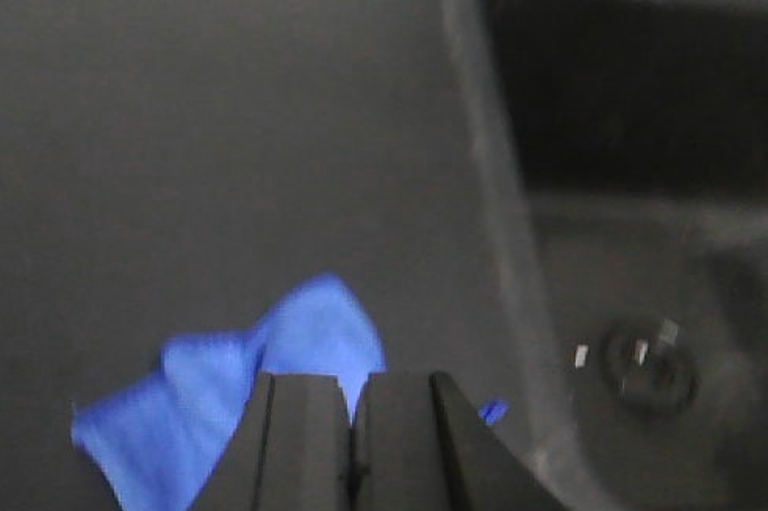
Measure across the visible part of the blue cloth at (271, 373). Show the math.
Real size ≈ 13.4 cm
Opposite edges: (110, 484), (364, 310)
Size in the image = √((364 − 110)² + (484 − 310)²) = 308 px
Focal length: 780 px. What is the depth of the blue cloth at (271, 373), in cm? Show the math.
Depth = focal length × real size ÷ size in the image = 780 × 13.4 ÷ 308 = 33.9 cm
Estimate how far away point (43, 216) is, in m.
0.401
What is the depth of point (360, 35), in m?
0.526
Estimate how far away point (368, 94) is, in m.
0.496
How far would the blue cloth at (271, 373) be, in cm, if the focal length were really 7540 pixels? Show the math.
Depth = focal length × real size ÷ size in the image = 7540 × 13.4 ÷ 308 = 328.0 cm
